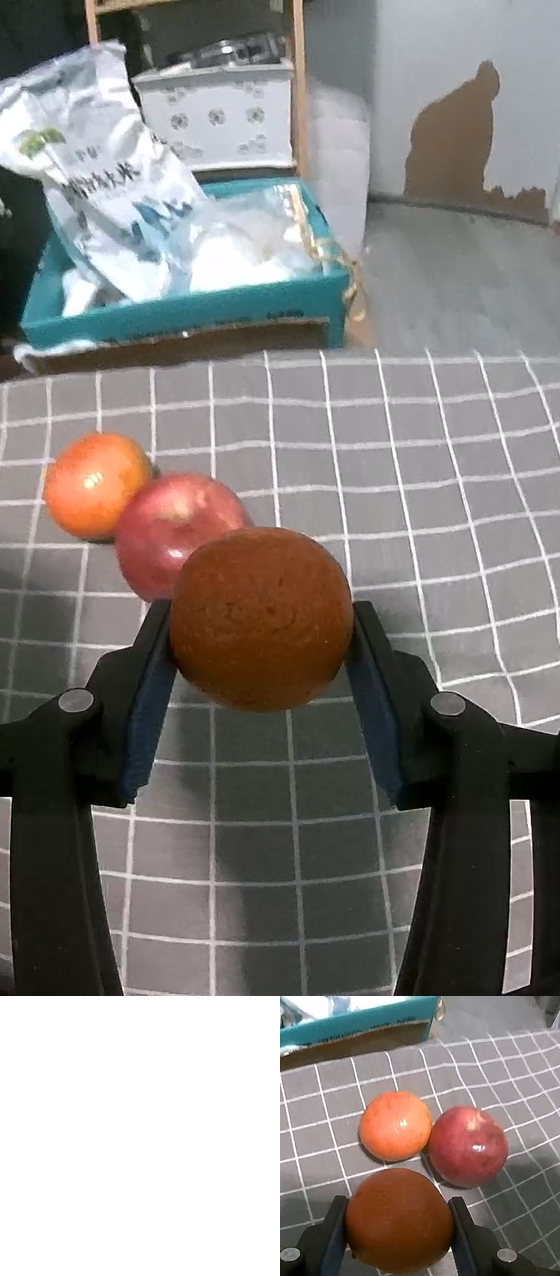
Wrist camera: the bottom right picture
Let's figure out how wide the red apple @ (468, 1146) is. (Unit: m) Just the number. Answer: 0.070
What's farther from the viewpoint: the teal cardboard box @ (345, 1028) or the red apple @ (468, 1146)? Answer: teal cardboard box
Please compute the straight-line distance between the red apple @ (468, 1146) and the teal cardboard box @ (345, 1028). (Unit: m) Just the number. Answer: 0.312
